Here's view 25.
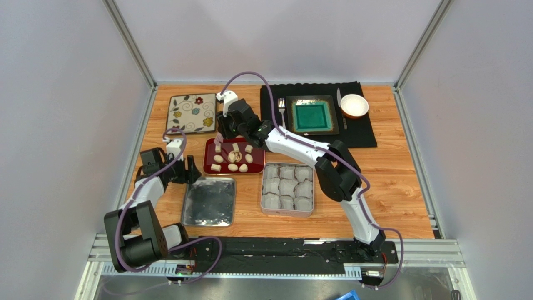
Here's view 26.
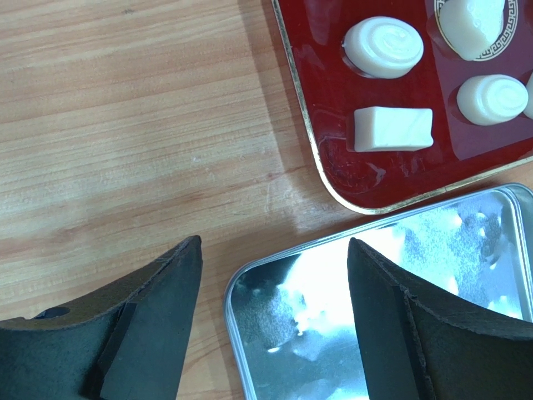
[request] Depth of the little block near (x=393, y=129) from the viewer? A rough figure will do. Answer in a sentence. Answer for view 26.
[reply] It's roughly 17 centimeters from the lens.
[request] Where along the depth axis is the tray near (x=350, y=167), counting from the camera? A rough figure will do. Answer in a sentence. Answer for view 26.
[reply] That's 18 centimeters.
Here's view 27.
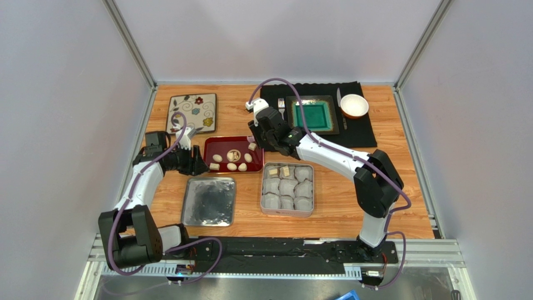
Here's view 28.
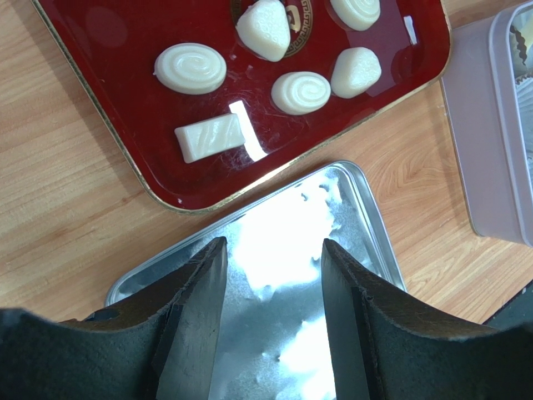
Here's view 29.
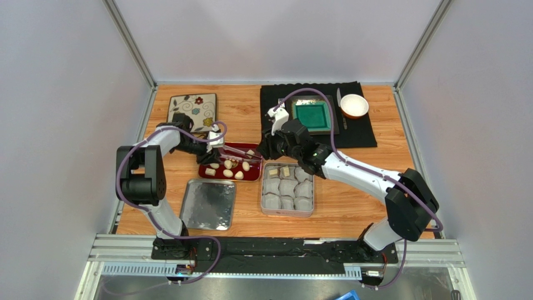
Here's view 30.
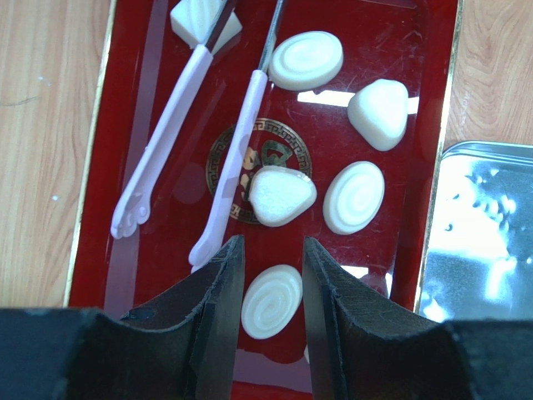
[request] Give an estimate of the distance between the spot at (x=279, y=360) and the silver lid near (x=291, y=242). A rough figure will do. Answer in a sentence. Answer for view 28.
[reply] It comes to 8 centimeters.
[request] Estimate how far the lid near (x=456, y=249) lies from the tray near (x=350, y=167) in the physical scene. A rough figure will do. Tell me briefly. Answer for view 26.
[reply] Approximately 8 centimeters.
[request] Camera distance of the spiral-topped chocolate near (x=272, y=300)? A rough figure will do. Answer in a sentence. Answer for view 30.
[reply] The spiral-topped chocolate near (x=272, y=300) sits about 17 centimeters away.
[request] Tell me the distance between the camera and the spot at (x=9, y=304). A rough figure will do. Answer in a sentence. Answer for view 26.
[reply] It's 15 centimeters away.
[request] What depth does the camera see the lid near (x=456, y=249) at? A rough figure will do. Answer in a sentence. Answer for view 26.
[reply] It's about 20 centimeters away.
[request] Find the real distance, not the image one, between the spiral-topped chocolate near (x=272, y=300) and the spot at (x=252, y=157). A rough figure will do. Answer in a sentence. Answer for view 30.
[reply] It's about 7 centimeters.
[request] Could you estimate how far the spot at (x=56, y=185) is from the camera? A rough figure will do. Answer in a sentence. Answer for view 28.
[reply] That's 19 centimeters.
